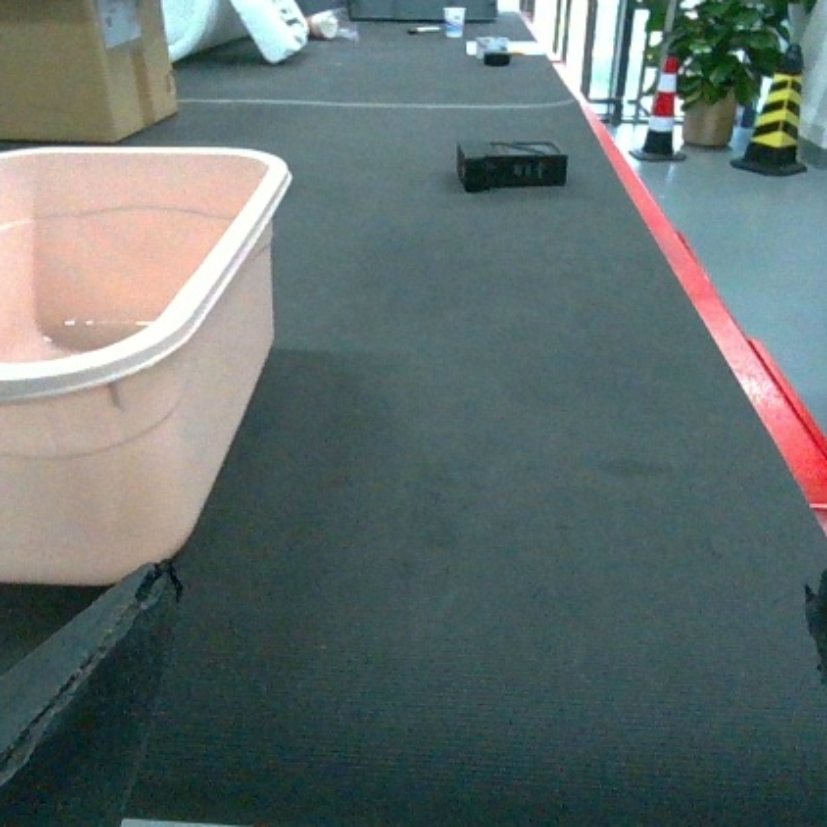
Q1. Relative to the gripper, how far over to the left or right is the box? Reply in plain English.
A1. The lateral shift required before the jaws line up with the box is 16.1 cm left.

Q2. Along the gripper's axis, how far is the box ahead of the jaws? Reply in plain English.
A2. The approach-axis offset between the TCP and the box is 17.6 cm.

